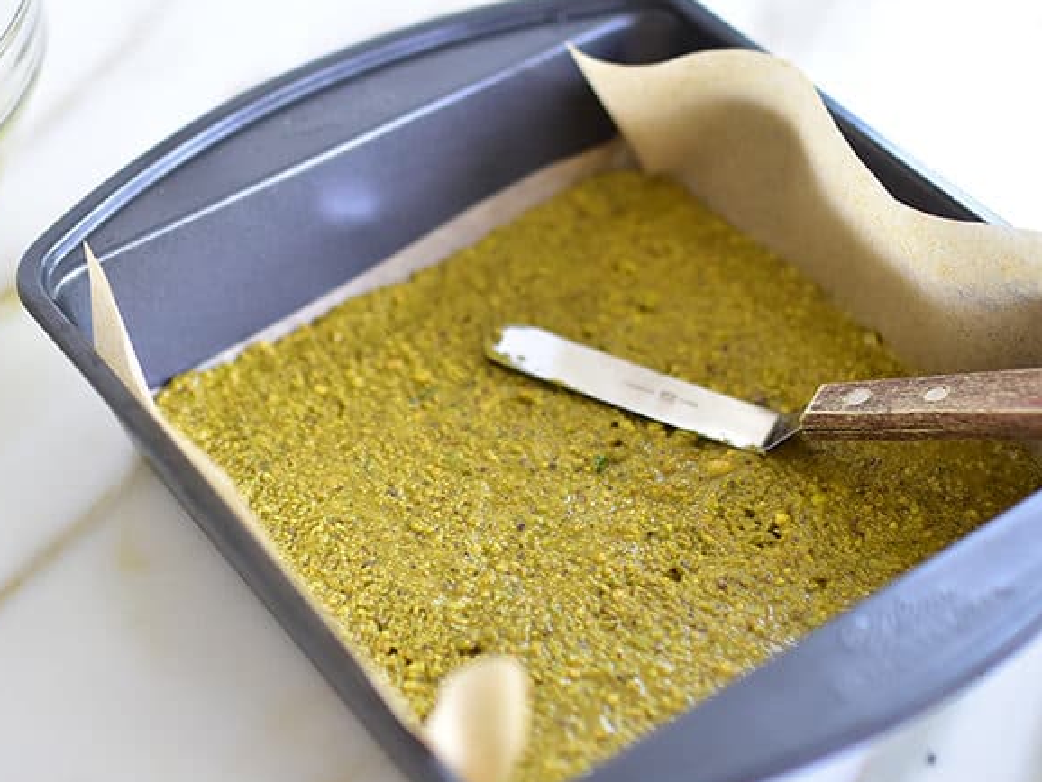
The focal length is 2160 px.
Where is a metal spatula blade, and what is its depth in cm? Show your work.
Location: (640, 388)
Endpoints: (493, 345), (788, 435)
Size in pixels = √((788 - 493)² + (435 - 345)²) = 308 px
Actual size ≈ 9.3 cm
Depth = focal length · actual size / size in pixels = 2160 · 9.3 / 308 = 65.2 cm
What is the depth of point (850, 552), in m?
0.605
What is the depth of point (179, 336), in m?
0.654
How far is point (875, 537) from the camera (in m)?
0.607
